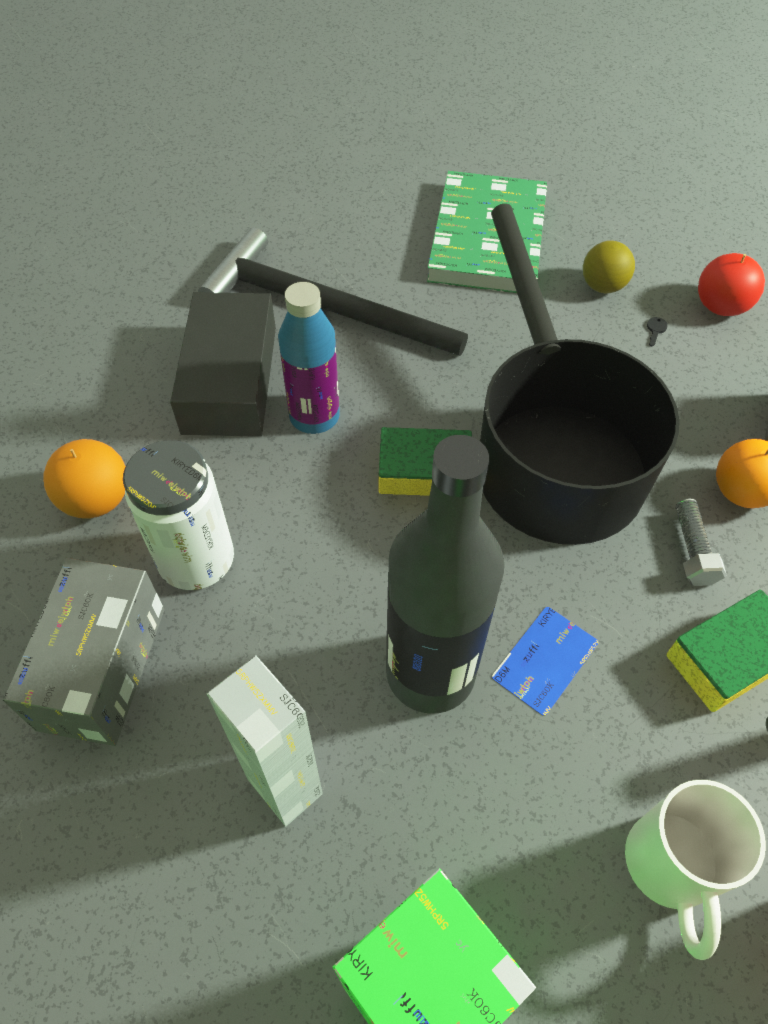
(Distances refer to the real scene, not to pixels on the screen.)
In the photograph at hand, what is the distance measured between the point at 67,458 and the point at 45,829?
30.7cm

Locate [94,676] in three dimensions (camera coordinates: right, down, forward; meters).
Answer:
(-0.216, 0.123, 0.622)

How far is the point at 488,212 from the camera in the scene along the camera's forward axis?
994 millimetres

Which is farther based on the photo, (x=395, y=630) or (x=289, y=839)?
(x=289, y=839)

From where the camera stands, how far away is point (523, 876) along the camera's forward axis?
24.27 inches

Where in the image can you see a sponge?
(725, 652)

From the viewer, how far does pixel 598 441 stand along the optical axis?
2.727 ft

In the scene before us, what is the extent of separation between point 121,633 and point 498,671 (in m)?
0.307

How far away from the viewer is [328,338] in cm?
74.8

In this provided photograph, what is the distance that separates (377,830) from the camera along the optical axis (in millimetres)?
633

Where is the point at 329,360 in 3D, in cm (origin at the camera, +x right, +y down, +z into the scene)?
(-5.0, -13.9, 76.4)

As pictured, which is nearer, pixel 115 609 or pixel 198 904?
pixel 198 904

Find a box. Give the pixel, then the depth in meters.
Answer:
(224, 365), 0.819 meters

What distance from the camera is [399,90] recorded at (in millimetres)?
1169

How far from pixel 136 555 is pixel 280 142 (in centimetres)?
63.4

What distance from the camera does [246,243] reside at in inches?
37.55

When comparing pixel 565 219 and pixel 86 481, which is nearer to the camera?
pixel 86 481

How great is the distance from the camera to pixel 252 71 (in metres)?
1.193

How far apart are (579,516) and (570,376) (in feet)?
0.538
